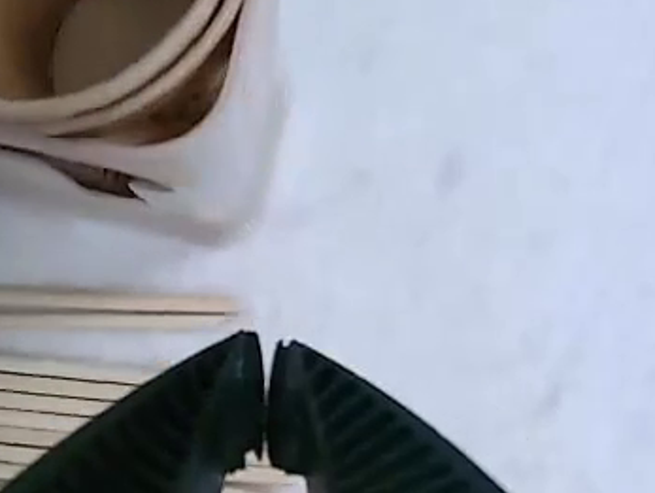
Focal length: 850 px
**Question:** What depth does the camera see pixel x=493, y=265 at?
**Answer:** 30.2 centimetres.

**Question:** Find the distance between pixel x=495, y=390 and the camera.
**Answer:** 29.9 centimetres.

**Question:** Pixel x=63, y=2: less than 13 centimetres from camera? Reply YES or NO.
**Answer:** NO.

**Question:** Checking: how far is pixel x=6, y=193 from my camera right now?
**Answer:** 29.8 centimetres.

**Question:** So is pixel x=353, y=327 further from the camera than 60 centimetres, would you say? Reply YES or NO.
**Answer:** NO.

